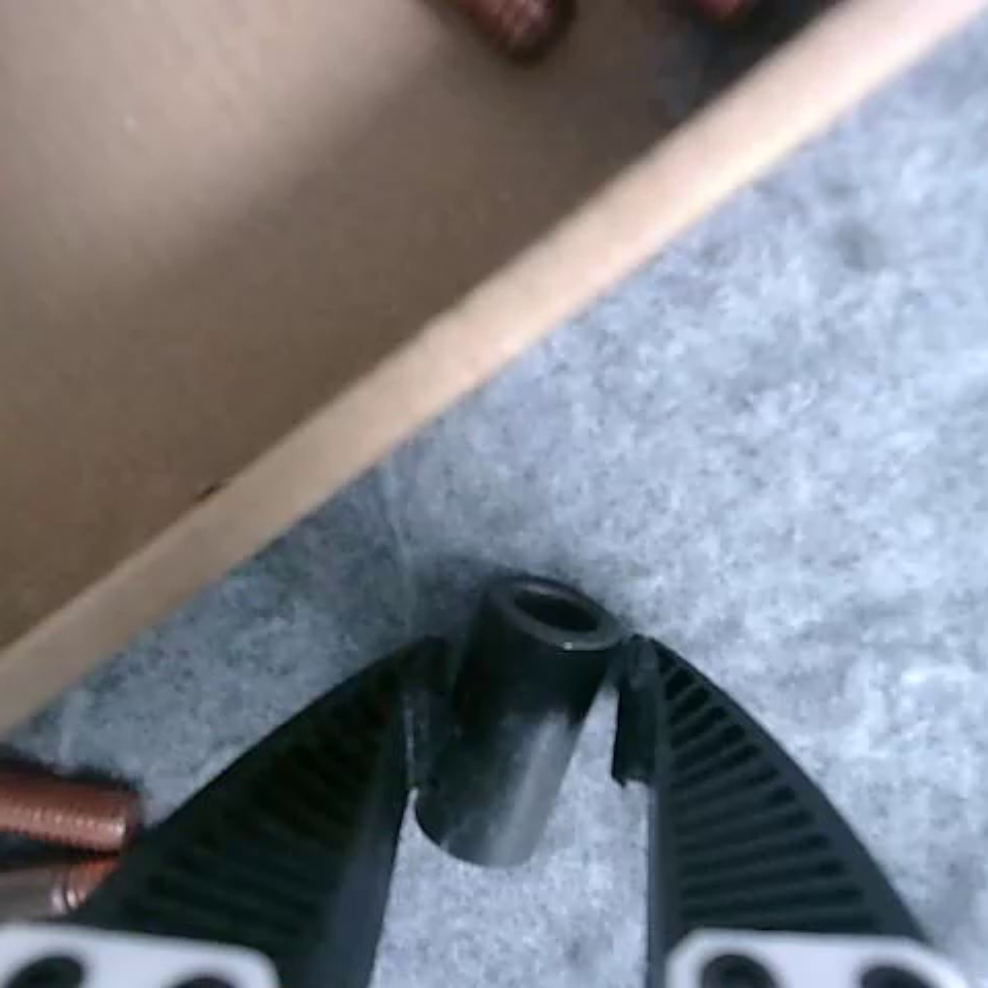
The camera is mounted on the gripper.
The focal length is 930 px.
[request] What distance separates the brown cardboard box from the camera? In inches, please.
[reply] Maybe 5 inches.
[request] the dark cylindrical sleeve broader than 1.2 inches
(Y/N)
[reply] N.
